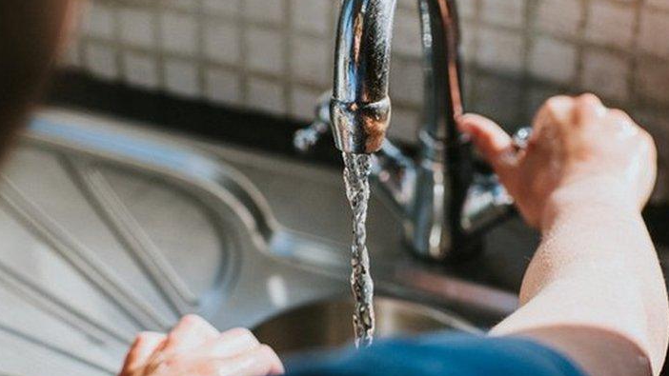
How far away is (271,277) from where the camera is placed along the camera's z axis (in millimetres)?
1062

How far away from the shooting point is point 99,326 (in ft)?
3.51

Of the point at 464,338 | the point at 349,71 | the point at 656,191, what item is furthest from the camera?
the point at 656,191

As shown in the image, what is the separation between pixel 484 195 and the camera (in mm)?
1003

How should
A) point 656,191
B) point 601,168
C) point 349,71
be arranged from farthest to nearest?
point 656,191, point 601,168, point 349,71

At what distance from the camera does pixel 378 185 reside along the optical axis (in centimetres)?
102

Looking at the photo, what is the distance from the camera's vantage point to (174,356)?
0.76m

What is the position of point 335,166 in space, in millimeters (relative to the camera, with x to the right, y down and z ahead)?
(1, -19, 1157)

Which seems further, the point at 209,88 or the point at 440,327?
the point at 209,88

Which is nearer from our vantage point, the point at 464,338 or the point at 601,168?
the point at 464,338

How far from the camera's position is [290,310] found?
1025mm

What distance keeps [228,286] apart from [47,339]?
0.49ft

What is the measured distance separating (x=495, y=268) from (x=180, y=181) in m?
0.30

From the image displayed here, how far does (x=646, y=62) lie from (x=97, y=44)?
1.71 feet

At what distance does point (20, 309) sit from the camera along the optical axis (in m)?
1.09

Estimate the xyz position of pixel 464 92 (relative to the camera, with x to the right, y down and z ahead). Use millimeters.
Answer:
(100, -74, 1026)

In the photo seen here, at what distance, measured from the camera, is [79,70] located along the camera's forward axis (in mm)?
1280

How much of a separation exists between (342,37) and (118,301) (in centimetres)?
44

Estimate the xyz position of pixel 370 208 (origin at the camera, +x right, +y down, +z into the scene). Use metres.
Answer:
(0.03, 0.02, 1.12)

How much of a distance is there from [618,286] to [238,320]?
39 centimetres

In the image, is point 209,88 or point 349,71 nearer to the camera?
point 349,71

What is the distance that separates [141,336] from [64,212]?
16.3 inches

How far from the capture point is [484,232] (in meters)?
1.03
